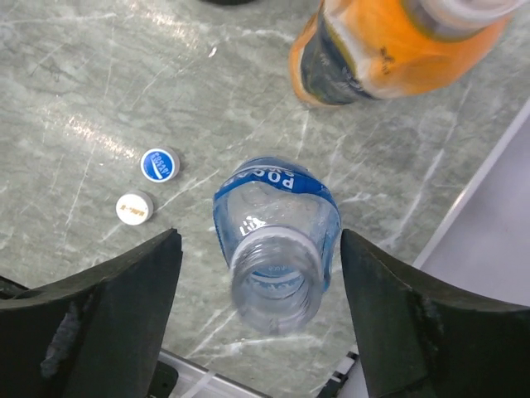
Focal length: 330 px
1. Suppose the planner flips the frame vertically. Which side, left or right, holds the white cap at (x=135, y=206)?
left
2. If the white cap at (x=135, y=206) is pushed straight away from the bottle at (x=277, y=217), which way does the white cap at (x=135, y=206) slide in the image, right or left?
left
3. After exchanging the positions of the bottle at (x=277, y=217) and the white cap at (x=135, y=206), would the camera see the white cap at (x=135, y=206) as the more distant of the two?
no
